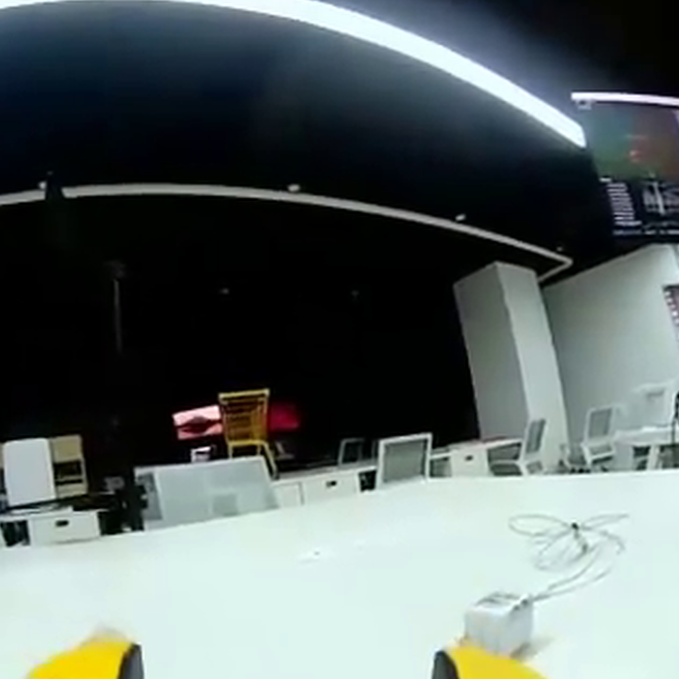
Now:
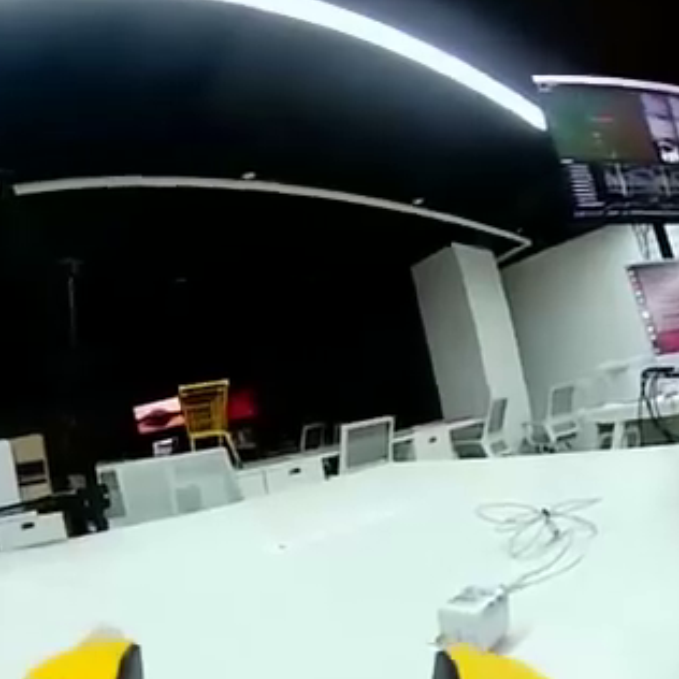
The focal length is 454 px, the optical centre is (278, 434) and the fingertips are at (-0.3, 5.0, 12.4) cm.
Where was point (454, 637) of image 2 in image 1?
[477, 640]
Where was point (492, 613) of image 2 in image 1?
[516, 618]
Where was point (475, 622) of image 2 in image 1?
[500, 626]
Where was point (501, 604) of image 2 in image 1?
[526, 610]
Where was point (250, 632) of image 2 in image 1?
[273, 630]
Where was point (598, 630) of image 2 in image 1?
[619, 639]
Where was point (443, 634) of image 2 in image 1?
[467, 637]
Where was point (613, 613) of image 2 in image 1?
[634, 623]
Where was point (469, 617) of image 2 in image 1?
[494, 621]
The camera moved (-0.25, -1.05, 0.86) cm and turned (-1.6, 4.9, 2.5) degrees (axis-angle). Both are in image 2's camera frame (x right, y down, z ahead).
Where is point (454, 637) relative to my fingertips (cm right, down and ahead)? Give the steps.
Match in image 1: (477, 640)
Lens distortion: large, but it mostly cancels out here
Without the rotation = (477, 640) rotated by (1.6, -4.9, -2.5) degrees = (438, 611)
Parallax in y = 611 - 637 = -26 px
Pixels from centre = 611 - 434 = 177 px
Depth = (focal length · move down - pixels from centre · move ahead) / parallax = (454 · (-1.05) - 177 · 0.86) / (-26) = (-476.7 - 152.22) / (-26) = -628.92 / (-26) = 24.2 cm
Right of the camera ≈ 10.8 cm
Down from the camera ≈ 12.3 cm
Offset = (right, down, depth) - fingertips = (10.8, 12.3, 24.2) - (-0.3, 5.0, 12.4) = (11.1, 7.3, 11.8) cm
If I closed now, would that point be between the fingertips? no
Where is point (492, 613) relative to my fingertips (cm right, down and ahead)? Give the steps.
Match in image 1: (516, 618)
Lens distortion: large, but it mostly cancels out here
Without the rotation = (516, 618) rotated by (1.6, -4.9, -2.5) degrees = (473, 587)
Parallax in y = 587 - 613 = -26 px
Pixels from centre = 587 - 434 = 153 px
Depth = (focal length · move down - pixels from centre · move ahead) / parallax = (454 · (-1.05) - 153 · 0.86) / (-26) = (-476.7 - 131.58) / (-26) = -608.28 / (-26) = 23.4 cm
Right of the camera ≈ 12.8 cm
Down from the camera ≈ 10.7 cm
Offset = (right, down, depth) - fingertips = (12.8, 10.7, 23.4) - (-0.3, 5.0, 12.4) = (13.1, 5.7, 11.0) cm
If I closed now, would that point be between the fingertips? no
